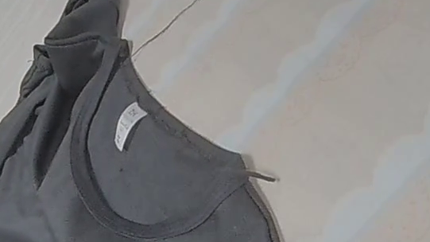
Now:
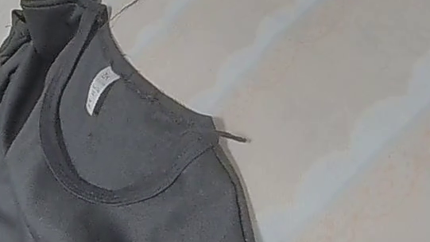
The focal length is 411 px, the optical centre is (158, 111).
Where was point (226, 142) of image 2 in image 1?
[257, 181]
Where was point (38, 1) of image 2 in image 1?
[61, 39]
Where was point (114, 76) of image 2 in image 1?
[142, 112]
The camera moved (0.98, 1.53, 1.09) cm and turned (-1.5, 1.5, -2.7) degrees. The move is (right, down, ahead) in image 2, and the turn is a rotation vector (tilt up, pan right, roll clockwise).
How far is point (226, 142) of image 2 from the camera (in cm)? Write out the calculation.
Same point in image 1: (257, 181)
Lens distortion: small
With the camera's turn undone = (257, 181) rotated by (1.5, -1.5, 2.7) degrees = (242, 174)
Parallax in y = 174 - 142 = 32 px
Pixels from centre = 174 - 111 = 63 px
Depth = (focal length * move down - pixels from centre * move ahead) / parallax = (411 * 1.53 - 63 * 1.09) / 32 = (628.83 - 68.67) / 32 = 560.16 / 32 = 17.5 cm
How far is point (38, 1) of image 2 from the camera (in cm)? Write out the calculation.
Same point in image 1: (61, 39)
Lens distortion: too large to triangulate
Estimated depth: about 29.6 cm
